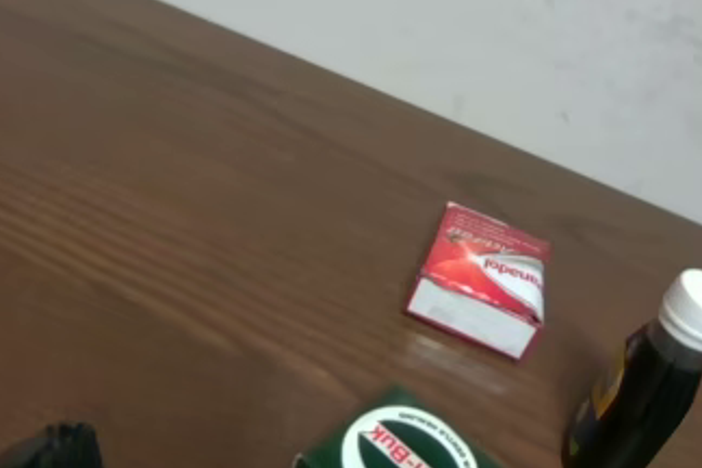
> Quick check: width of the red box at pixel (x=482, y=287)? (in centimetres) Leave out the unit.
6.5
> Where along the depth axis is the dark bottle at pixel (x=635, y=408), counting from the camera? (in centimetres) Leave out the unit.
29.7
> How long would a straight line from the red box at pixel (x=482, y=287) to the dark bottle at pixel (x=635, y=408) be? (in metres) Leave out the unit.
0.103
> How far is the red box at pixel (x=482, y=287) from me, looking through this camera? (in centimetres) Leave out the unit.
37.0
